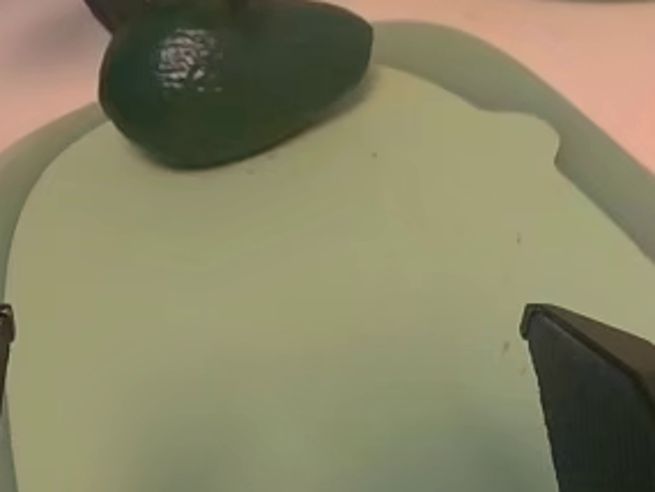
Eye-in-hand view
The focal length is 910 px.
Of the two, the spot at pixel (x=63, y=449) and the spot at pixel (x=1, y=129), the farther is the spot at pixel (x=1, y=129).
The estimated distance from the spot at pixel (x=573, y=447) to the spot at pixel (x=155, y=221) is two hundred twelve millimetres.
The scene depth at the spot at pixel (x=134, y=313) is two hundred seventy-six millimetres.
Of the spot at pixel (x=573, y=447) and the spot at pixel (x=168, y=479), nearest the camera position is the spot at pixel (x=573, y=447).
